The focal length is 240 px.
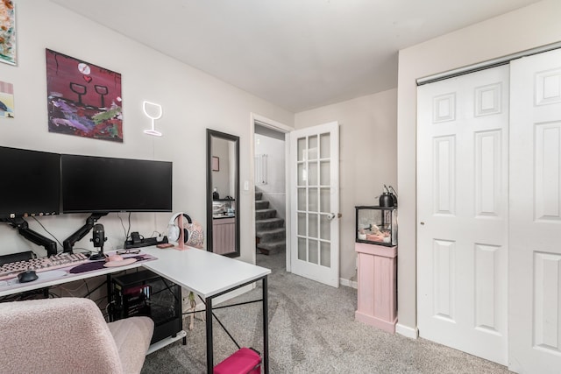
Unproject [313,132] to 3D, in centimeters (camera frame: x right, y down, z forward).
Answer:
(47, -77, 334)

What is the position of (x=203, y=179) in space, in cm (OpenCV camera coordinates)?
(-82, -8, 252)

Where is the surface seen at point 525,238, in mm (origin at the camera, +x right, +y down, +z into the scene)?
(1686, 356, 1618)

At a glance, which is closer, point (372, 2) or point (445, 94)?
point (372, 2)

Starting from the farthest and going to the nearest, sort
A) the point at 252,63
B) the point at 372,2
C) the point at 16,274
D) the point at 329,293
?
the point at 329,293, the point at 252,63, the point at 372,2, the point at 16,274

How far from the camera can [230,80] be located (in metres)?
2.71

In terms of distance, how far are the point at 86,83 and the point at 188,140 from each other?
87 centimetres

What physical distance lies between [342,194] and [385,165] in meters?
0.68

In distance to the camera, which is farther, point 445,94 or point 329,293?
point 329,293

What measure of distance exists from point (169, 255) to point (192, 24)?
1773 millimetres

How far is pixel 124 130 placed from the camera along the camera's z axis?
1.95m

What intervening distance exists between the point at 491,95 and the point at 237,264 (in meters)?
2.25

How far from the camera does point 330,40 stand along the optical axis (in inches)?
77.9

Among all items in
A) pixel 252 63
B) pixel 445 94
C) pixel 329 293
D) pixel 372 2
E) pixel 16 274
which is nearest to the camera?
pixel 16 274

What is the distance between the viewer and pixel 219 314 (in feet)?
7.95

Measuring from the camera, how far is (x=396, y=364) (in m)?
1.71

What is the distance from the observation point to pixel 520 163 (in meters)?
1.64

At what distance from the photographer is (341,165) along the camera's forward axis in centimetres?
332

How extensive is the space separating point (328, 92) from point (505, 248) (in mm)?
2338

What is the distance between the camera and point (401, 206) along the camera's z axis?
6.94ft

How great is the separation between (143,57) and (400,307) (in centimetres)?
319

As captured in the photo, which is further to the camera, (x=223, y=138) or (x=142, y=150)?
(x=223, y=138)

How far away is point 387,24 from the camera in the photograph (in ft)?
5.88
